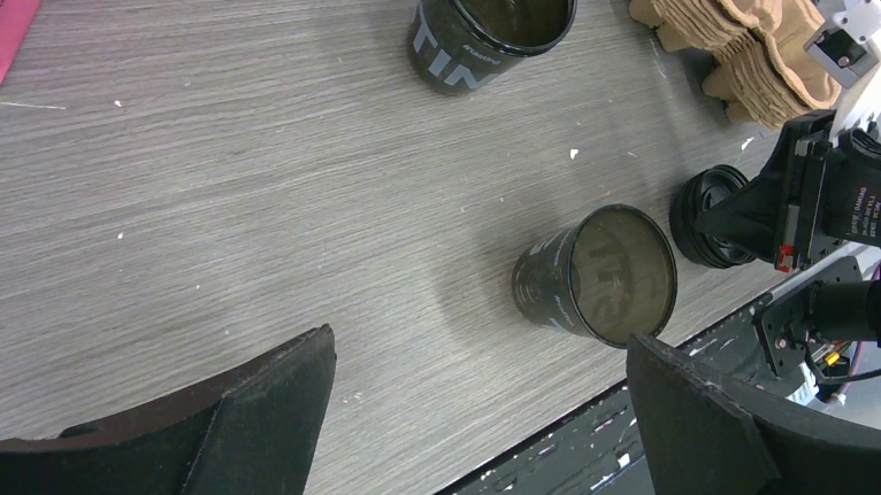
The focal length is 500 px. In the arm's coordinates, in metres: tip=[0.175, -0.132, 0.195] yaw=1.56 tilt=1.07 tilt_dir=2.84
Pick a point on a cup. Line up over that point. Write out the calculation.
Cup: pixel (472, 37)
Spot straight below the gripper: (345, 339)
Error right in the image ≈ 0.043 m
Error up in the image ≈ 0.166 m
Image right, in the arm's axes = (cos(yaw), sin(yaw)) = (cos(1.56), sin(1.56)) = (0.011, 1.000)
Image up, in the arm's axes = (-sin(yaw), cos(yaw)) = (-1.000, 0.011)
Move = error right × image right + error up × image up = 0.043 × (0.011, 1.000) + 0.166 × (-1.000, 0.011) = (-0.166, 0.045) m
Target = tip + move = (0.175, -0.132) + (-0.166, 0.045) = (0.009, -0.087) m
Distance to move = √((-0.166)² + 0.045²) = 0.172 m
Lined up before the move (within 0.02 m)? 0.172 ≥ 0.02, so no
